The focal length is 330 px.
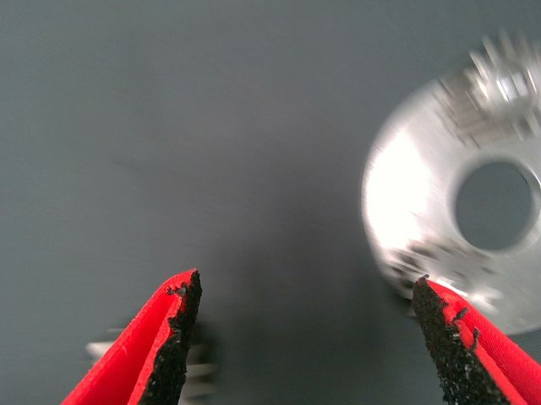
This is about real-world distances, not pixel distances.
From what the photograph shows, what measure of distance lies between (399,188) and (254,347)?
0.389 ft

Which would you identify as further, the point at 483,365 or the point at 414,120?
the point at 414,120

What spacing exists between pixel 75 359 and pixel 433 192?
0.214 metres

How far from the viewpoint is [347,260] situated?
0.608ft

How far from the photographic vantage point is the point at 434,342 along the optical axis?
86 millimetres

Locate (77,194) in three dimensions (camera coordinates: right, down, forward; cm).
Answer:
(-10.7, -0.7, 17.6)

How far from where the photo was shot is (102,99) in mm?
178

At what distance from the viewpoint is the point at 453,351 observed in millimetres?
76

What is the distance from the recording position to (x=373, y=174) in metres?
0.180

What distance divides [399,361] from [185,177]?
15.9 centimetres

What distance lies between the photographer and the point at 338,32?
0.185m

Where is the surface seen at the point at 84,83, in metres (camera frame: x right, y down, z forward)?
(-0.104, -0.068, 0.178)

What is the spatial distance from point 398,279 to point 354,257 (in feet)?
0.089

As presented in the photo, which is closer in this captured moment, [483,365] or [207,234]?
[483,365]

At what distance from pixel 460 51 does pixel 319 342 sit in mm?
184

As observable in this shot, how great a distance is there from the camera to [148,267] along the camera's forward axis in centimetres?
17.9

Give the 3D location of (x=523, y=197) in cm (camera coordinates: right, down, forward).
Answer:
(14.0, -0.5, 18.5)

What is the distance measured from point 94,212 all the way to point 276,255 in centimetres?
10.2

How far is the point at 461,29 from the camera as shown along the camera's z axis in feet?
0.616

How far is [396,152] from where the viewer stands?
0.583 ft

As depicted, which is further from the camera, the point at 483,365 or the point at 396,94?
the point at 396,94
